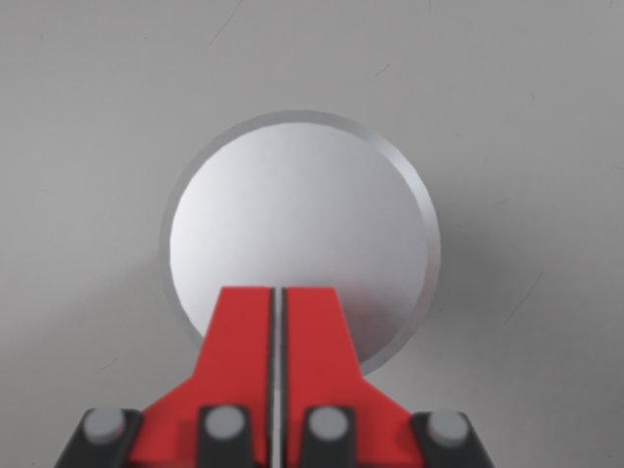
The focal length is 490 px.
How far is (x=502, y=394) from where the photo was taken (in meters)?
0.232

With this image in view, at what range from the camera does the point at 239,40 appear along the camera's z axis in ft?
0.766

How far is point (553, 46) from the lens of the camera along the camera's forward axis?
0.235 m

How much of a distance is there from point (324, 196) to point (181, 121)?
0.146 metres

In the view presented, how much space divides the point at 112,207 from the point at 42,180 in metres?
0.037

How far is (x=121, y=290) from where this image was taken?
0.758ft

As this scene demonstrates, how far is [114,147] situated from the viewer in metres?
0.232

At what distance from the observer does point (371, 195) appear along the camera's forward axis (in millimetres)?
110

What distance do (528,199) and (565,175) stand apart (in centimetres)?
2.0

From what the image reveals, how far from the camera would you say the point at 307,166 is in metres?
0.110

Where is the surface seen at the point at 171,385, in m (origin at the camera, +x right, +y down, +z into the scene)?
(-0.068, 0.073, 0.231)

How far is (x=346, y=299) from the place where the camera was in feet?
0.361

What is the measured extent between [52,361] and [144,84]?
0.464 ft

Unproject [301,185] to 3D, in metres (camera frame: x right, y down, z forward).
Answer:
(-0.002, -0.011, 0.110)
